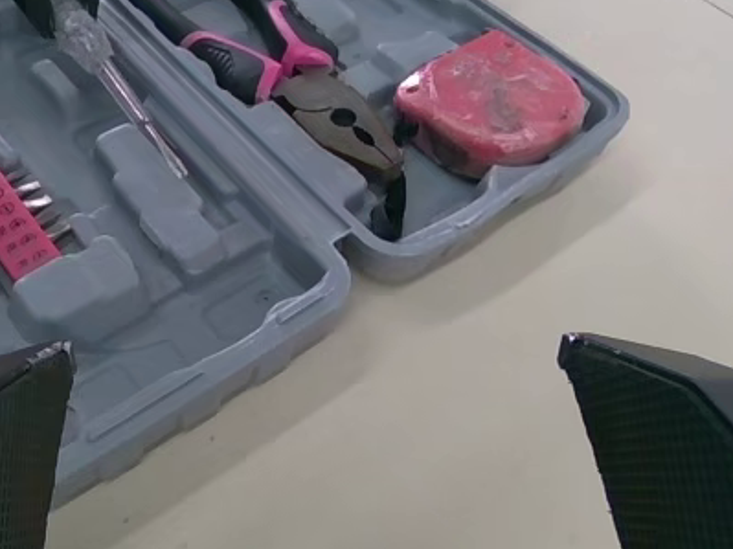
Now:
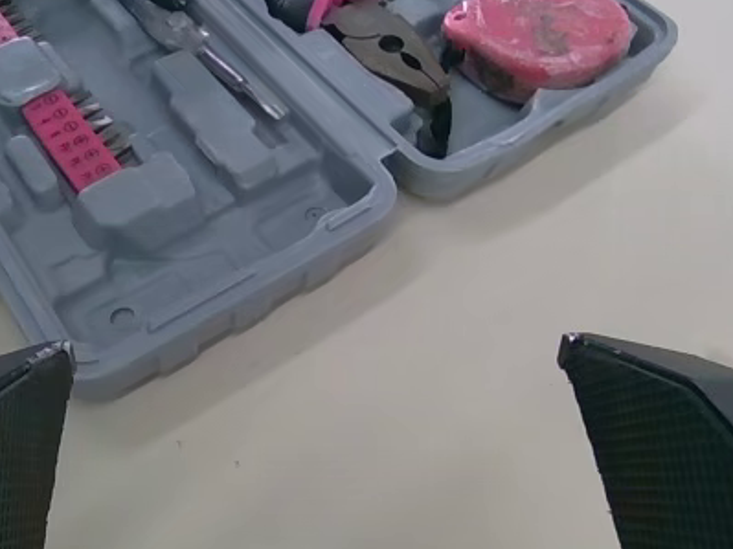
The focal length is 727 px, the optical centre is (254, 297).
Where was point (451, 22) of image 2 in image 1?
[403, 95]
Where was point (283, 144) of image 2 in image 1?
[233, 224]
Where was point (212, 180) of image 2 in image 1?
[157, 264]
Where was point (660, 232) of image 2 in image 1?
[620, 313]
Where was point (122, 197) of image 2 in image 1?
[61, 287]
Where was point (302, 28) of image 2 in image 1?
[251, 100]
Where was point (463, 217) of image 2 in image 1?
[421, 299]
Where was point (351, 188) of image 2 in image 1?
[304, 270]
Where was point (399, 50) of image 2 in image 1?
[351, 124]
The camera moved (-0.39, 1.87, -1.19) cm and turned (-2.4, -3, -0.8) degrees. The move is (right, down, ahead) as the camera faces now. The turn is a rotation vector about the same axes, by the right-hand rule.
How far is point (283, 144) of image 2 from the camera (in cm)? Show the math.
Match in image 1: (233, 224)
Lens distortion: small
Corrected for the turn = (233, 224) rotated by (2.4, 3, 0.8) degrees = (272, 193)
Shift in y = 193 − 144 = 49 px
Pixels from centre = 193 − 297 = -104 px
Depth = (focal length × move down − pixels from centre × move ahead) ÷ shift = (727 × 1.87 − (-104) × (-1.19)) ÷ 49 = (1359.49 − 123.76) ÷ 49 = 1235.73 ÷ 49 = 25.2 cm
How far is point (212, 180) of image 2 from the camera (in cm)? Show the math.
Match in image 1: (157, 264)
Lens distortion: small
Corrected for the turn = (157, 264) rotated by (2.4, 3, 0.8) degrees = (196, 233)
Shift in y = 233 − 180 = 53 px
Pixels from centre = 233 − 297 = -64 px
Depth = (focal length × move down − pixels from centre × move ahead) ÷ shift = (727 × 1.87 − (-64) × (-1.19)) ÷ 53 = (1359.49 − 76.16) ÷ 53 = 1283.33 ÷ 53 = 24.2 cm
